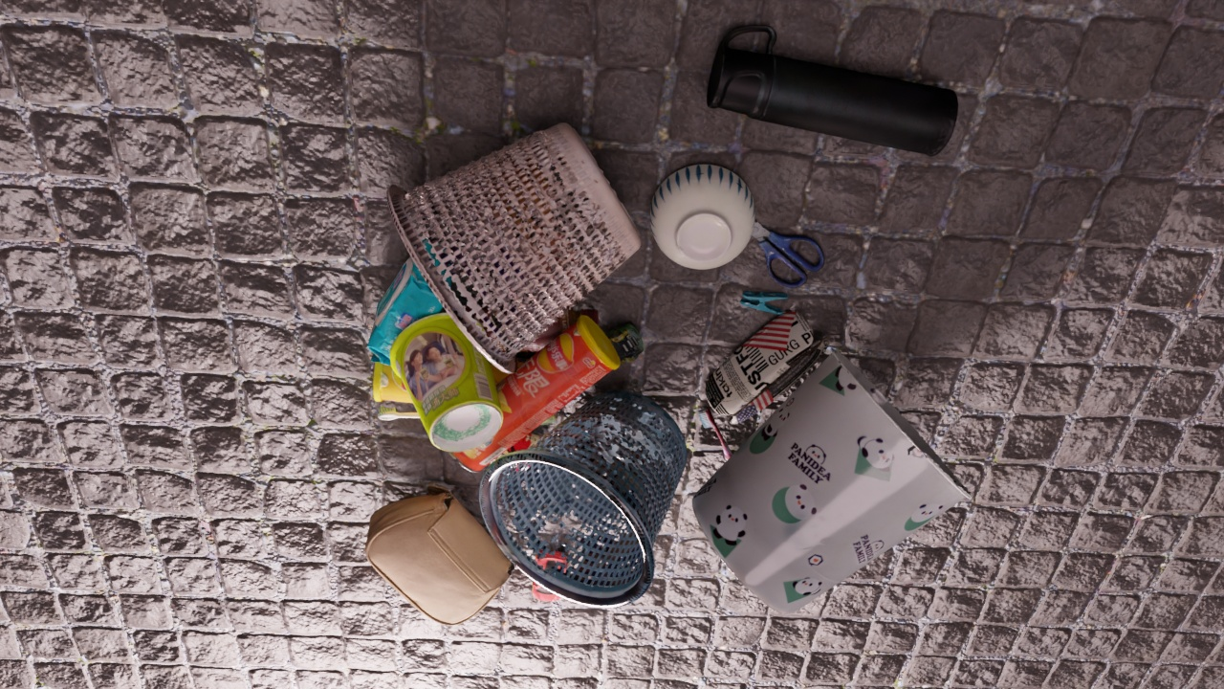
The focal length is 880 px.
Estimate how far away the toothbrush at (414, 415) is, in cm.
109.4
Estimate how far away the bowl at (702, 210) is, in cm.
95.5
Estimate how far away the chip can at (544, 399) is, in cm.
100.2
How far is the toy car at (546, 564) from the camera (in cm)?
129.5
